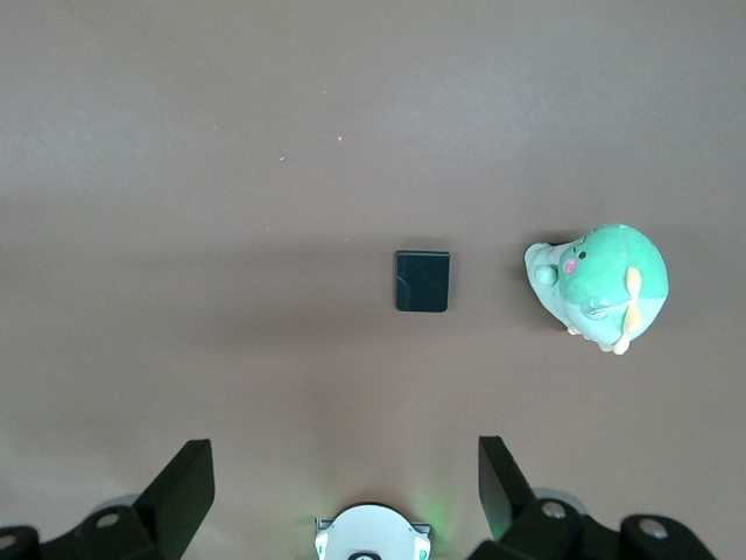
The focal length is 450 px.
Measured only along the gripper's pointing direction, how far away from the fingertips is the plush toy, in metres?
0.276
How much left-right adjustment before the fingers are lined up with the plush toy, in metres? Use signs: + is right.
+0.234
